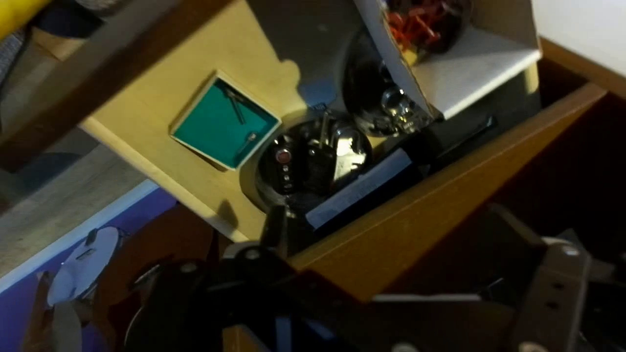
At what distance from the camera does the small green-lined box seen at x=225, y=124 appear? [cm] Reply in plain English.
The small green-lined box seen at x=225, y=124 appears at a camera distance of 32.8 centimetres.
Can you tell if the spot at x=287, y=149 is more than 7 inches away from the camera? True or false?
True
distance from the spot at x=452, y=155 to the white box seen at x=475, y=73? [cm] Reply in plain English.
distance from the spot at x=452, y=155 to the white box seen at x=475, y=73 is roughly 15.8 centimetres
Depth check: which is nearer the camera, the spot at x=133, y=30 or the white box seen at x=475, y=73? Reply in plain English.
Of the two, the spot at x=133, y=30 and the white box seen at x=475, y=73, the one nearest the camera is the spot at x=133, y=30.
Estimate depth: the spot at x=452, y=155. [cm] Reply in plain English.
The depth of the spot at x=452, y=155 is 41.2 centimetres.
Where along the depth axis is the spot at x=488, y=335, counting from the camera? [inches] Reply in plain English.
The depth of the spot at x=488, y=335 is 3.3 inches.
